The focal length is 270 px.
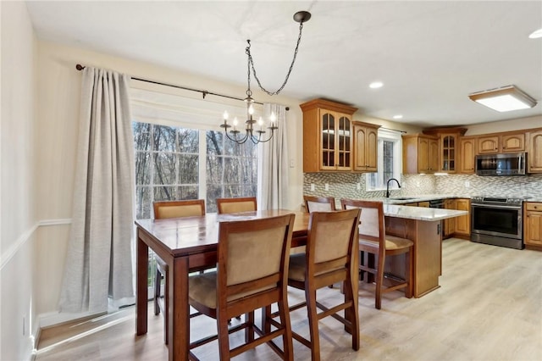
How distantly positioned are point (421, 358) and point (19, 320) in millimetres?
2565

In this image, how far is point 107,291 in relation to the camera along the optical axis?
2506mm

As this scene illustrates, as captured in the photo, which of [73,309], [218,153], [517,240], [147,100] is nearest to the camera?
[73,309]

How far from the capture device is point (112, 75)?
2559mm

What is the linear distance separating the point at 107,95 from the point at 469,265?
4930 mm

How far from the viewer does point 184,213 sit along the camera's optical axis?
2602 millimetres

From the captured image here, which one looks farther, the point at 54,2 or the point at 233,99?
the point at 233,99

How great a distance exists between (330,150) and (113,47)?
287 centimetres

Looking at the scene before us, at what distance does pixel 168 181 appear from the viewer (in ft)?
10.00

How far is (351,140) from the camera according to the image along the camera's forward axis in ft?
14.1

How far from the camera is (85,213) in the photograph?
7.97ft

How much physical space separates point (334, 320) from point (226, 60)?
8.60ft

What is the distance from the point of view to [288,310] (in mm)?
1675

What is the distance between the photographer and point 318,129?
388 centimetres

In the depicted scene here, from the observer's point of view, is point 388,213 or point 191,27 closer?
point 191,27

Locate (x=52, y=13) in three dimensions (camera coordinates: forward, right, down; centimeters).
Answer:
(196, -157, -119)

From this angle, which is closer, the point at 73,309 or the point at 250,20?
the point at 250,20

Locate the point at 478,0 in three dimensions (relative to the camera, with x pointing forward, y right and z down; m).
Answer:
(1.76, 1.34, -1.16)

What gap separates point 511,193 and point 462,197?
0.87 metres

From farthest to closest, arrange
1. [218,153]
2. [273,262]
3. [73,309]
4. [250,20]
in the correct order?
[218,153], [73,309], [250,20], [273,262]

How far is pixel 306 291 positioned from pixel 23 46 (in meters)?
2.46

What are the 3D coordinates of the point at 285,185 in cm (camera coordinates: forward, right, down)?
(372, 20, 6)

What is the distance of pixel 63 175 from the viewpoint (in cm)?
241
